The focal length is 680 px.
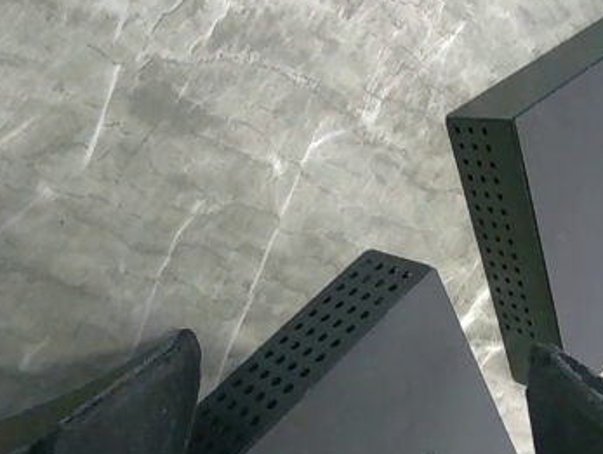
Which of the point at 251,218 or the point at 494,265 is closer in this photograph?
the point at 251,218

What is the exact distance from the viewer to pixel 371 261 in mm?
177

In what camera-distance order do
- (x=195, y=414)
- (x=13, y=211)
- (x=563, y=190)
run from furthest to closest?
(x=563, y=190), (x=195, y=414), (x=13, y=211)

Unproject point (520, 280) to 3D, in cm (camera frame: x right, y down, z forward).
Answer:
(6.6, 1.6, 19.8)

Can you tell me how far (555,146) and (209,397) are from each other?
0.11 metres

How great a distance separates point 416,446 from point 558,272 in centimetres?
6.6

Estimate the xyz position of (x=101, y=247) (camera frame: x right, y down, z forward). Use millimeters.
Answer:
(-40, 4, 143)

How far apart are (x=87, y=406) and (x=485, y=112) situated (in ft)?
0.42

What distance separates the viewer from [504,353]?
22.4 centimetres

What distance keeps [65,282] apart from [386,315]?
0.07 meters

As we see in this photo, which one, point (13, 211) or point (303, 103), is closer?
point (13, 211)

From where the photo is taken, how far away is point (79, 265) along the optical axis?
0.14 meters

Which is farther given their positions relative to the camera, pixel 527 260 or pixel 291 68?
pixel 527 260

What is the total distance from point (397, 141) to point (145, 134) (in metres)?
0.07

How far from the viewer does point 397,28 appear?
17.7cm

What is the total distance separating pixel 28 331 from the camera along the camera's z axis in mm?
137

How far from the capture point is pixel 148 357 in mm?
130

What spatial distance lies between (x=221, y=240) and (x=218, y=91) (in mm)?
33

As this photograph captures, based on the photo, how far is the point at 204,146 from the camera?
0.15 meters

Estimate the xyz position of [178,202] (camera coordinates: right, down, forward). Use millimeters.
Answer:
(-26, -5, 150)

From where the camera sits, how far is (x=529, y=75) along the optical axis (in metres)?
0.20

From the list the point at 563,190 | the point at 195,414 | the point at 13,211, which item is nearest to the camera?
the point at 13,211

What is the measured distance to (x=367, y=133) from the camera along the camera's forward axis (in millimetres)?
177
